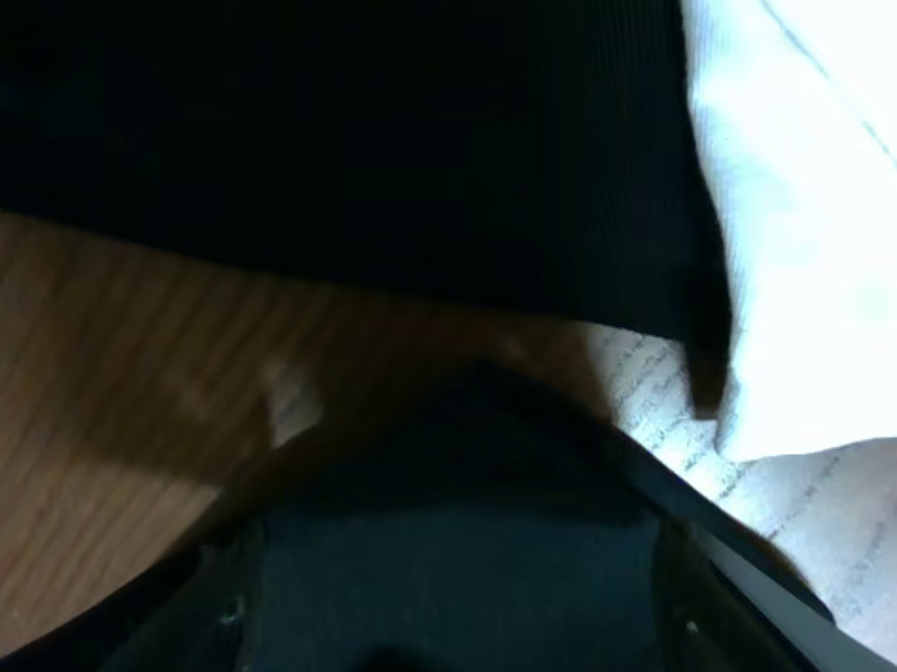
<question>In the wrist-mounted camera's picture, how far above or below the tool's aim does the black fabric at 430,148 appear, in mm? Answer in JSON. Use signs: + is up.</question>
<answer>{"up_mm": 60}</answer>
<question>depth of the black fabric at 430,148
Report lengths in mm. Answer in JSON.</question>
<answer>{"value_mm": 80}</answer>
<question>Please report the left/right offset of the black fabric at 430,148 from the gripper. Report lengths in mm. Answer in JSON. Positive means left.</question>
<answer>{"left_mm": 4}</answer>
